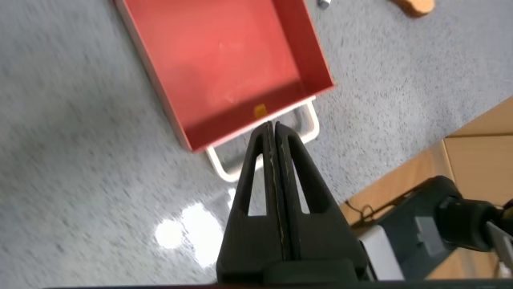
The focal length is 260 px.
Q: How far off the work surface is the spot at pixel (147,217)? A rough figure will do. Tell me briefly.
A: It's 0 millimeters up.
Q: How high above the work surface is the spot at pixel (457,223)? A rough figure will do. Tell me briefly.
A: It's 30 millimeters up.
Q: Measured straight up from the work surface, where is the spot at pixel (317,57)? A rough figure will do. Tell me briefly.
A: It's 51 millimeters up.
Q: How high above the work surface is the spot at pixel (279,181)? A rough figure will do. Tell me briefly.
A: Its height is 230 millimeters.
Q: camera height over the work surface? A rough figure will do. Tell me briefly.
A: It's 313 millimeters up.
